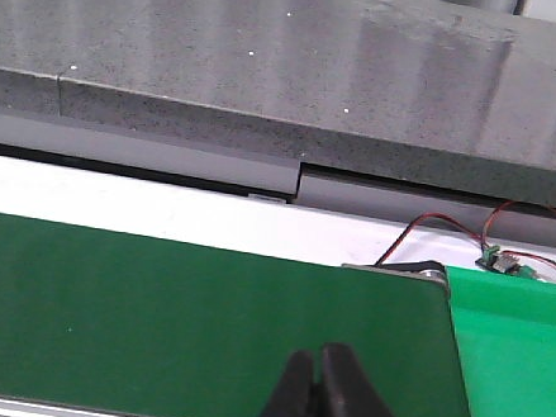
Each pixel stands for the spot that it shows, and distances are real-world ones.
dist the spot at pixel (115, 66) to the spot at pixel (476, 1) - 75.1 cm
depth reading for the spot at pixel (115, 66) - 62.4 cm
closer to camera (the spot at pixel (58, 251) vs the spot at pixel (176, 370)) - The spot at pixel (176, 370)
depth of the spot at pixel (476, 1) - 111.9 cm
